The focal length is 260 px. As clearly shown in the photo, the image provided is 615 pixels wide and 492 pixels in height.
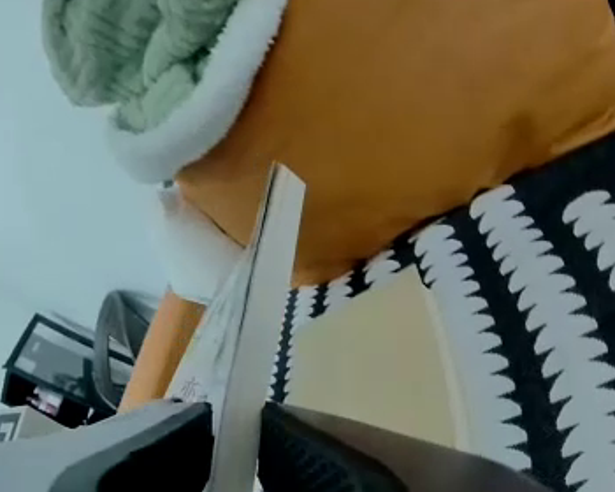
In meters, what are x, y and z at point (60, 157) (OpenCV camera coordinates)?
(-0.613, -0.251, 0.480)

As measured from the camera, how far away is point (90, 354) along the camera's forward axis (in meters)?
1.228

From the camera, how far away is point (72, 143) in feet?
1.508

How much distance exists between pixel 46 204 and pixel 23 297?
3.885 feet

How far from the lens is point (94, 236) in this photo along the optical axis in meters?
0.704

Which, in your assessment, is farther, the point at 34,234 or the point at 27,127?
the point at 34,234

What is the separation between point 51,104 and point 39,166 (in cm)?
22.8

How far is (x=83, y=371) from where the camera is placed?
3.773 feet

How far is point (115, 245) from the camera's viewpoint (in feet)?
2.454

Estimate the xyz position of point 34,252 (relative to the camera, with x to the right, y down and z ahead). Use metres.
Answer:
(-1.155, 0.006, 0.758)

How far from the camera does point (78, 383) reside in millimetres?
1094

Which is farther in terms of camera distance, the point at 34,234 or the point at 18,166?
the point at 34,234

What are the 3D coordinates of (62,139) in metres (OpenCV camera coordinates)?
(-0.569, -0.280, 0.446)

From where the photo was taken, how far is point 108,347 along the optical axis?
1007 millimetres

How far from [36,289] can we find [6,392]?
2.521 ft

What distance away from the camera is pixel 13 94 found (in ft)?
1.089

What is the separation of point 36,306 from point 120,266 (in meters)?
1.138

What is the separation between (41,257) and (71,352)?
783mm

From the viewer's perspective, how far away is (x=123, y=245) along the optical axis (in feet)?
2.487

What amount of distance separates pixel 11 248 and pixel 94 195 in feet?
2.530
